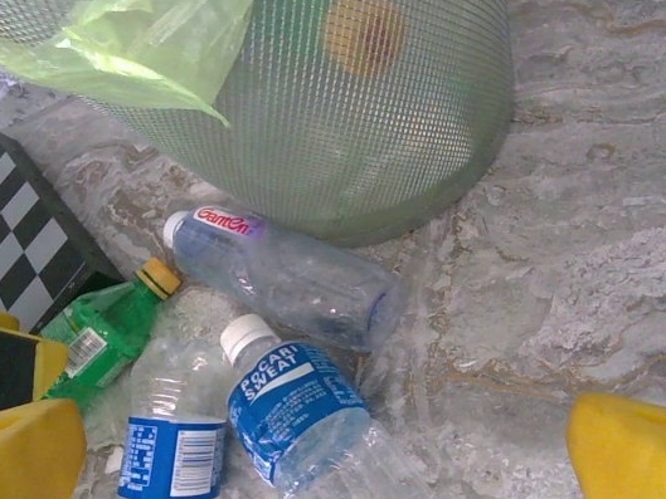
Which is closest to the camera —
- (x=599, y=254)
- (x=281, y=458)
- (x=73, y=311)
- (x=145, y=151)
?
(x=281, y=458)

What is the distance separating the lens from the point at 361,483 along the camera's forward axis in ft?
0.745

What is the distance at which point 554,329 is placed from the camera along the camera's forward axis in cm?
25.8

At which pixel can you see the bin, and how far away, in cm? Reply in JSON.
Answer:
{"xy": [333, 98], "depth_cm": 19.7}

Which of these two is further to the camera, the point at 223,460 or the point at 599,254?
the point at 223,460

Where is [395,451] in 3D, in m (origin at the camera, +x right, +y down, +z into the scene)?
(0.032, 0.103, 0.254)

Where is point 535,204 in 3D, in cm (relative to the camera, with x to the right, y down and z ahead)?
(11.8, -2.7, 28.9)

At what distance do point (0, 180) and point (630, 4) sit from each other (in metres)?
0.574

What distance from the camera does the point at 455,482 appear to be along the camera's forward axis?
25.1cm

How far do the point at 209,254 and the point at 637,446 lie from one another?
27.6 cm

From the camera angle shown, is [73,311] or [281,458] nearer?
[281,458]

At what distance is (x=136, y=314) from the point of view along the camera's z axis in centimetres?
35.3

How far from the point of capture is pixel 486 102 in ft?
0.881

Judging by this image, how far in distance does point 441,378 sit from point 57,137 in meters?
0.522

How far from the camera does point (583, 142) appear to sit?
0.291 m

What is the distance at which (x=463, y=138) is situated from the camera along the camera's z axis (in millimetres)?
270

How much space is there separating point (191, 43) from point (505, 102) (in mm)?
209

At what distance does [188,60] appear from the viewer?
15.2 cm
